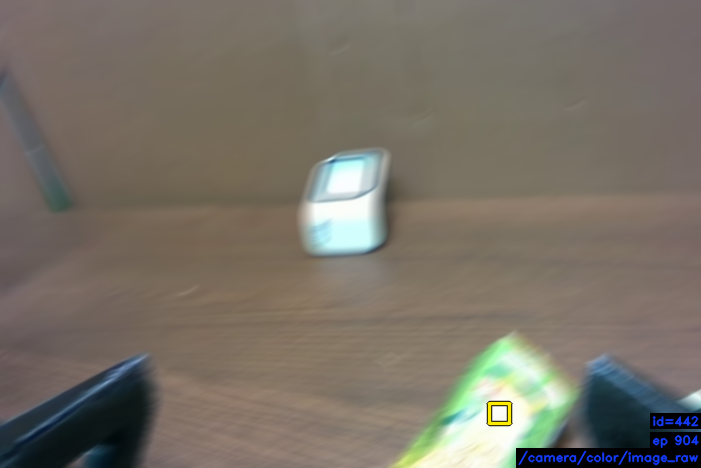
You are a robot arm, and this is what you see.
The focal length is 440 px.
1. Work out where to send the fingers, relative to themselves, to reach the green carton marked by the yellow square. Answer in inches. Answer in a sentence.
That's 3.0in right, 5.2in down and 4.3in forward.
